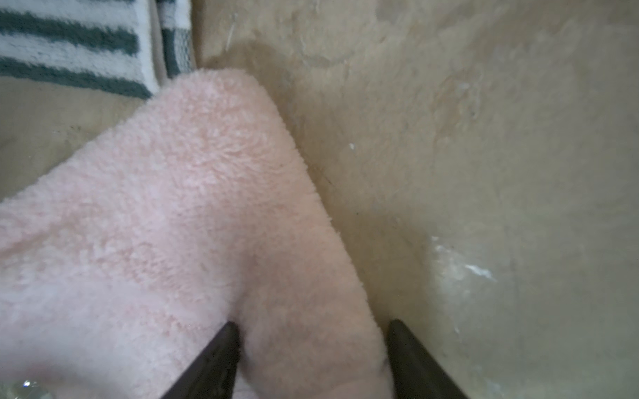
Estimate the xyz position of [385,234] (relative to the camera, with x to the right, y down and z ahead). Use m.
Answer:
(0.026, 0.013, 0.095)

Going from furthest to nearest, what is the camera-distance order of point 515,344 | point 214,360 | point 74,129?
point 74,129 → point 515,344 → point 214,360

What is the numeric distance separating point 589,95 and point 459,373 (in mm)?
103

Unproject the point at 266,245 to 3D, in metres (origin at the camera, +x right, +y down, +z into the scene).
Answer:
(-0.019, 0.015, 0.084)

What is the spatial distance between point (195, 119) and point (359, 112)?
6.0 centimetres

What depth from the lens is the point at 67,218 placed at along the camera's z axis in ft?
0.28

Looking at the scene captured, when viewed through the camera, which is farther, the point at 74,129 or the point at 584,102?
the point at 74,129

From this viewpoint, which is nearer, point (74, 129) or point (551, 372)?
point (551, 372)

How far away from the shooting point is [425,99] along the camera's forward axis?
86 mm

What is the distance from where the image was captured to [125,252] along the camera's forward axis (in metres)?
0.09

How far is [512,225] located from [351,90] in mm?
75

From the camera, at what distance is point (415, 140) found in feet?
0.29

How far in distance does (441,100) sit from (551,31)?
0.04 meters

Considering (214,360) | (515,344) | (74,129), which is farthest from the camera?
(74,129)

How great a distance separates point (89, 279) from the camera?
0.09 metres

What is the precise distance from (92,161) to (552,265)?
0.570 ft

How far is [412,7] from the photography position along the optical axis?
8.3cm

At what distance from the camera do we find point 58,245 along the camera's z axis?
8.4 centimetres

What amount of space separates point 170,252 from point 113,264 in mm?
22

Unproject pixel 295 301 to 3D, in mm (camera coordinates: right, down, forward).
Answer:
(-9, 33, 82)

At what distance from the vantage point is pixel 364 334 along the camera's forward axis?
0.266 ft

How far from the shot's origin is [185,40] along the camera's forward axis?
0.09 meters

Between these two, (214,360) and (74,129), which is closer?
(214,360)
